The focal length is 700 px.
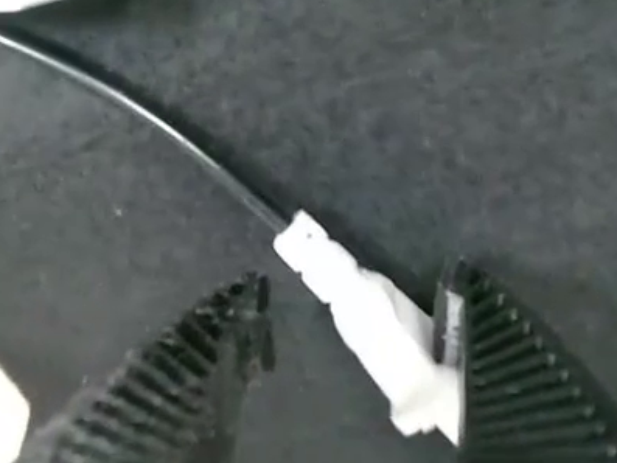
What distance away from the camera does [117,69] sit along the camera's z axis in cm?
11.8

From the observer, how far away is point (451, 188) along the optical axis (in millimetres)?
124

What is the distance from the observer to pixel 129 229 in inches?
5.34

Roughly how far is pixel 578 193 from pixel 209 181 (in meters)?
0.065

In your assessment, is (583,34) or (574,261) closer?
(583,34)

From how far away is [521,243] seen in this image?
129 millimetres

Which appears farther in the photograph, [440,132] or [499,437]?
[440,132]

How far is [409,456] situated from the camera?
0.162 meters

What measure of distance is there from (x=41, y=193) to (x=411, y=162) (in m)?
0.069

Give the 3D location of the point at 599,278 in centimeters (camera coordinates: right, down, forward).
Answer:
(5.3, 0.9, 13.1)

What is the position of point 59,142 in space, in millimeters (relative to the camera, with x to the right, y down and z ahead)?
(-45, -16, 127)

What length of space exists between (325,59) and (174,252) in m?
0.049

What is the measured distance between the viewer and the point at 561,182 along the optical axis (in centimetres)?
12.1

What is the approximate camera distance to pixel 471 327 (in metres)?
0.110

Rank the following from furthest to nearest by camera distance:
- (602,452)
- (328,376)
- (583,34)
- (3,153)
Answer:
(328,376) > (3,153) > (583,34) > (602,452)

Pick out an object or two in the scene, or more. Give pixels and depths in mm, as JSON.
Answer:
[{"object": "plug", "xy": [369, 323], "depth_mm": 126}]

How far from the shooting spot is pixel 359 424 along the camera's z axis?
0.158m
